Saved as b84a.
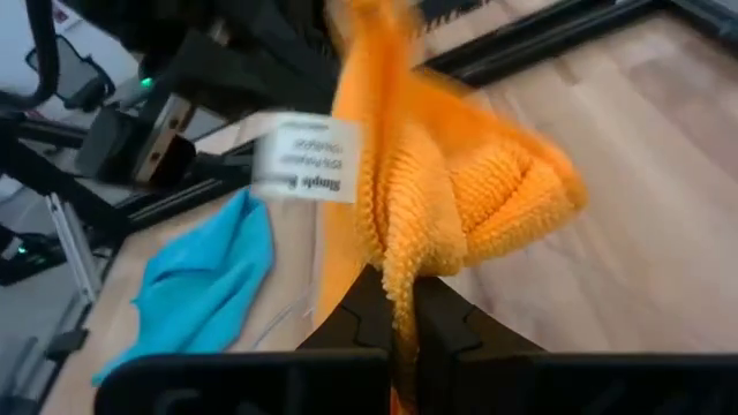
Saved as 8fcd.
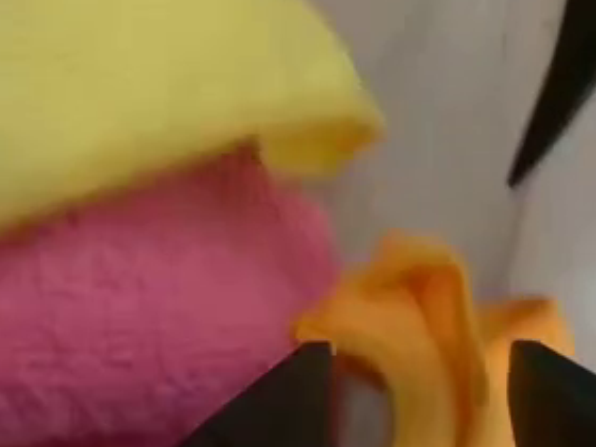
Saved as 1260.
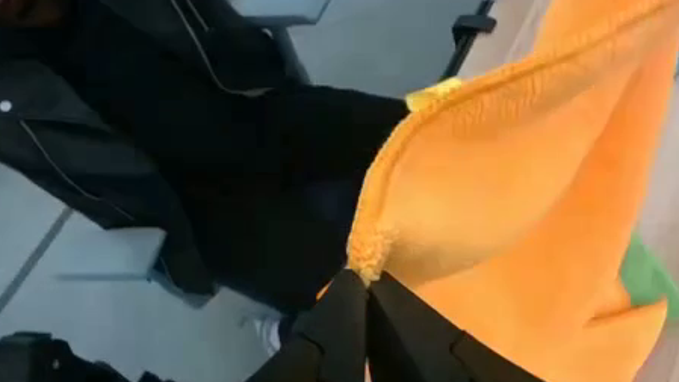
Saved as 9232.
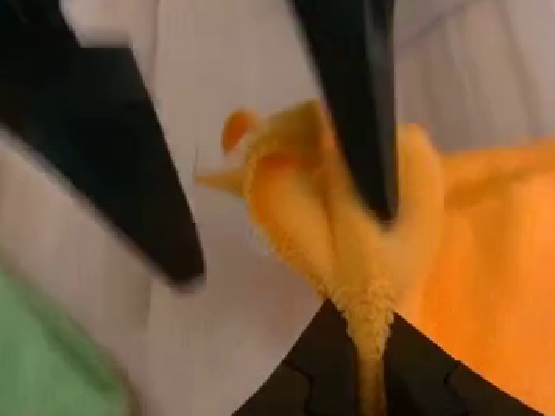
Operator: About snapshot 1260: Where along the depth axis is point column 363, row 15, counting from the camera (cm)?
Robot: 190.8cm
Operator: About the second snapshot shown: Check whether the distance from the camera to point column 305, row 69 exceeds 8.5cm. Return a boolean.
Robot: True
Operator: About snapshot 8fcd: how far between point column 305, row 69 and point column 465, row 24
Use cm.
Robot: 14.9cm
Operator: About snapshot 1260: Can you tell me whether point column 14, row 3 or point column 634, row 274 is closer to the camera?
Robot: Point column 634, row 274
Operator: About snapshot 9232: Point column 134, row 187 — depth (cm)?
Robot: 13.1cm
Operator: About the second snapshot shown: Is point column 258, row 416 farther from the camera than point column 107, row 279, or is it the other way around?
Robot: Point column 107, row 279
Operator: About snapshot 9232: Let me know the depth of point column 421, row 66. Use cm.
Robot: 21.7cm
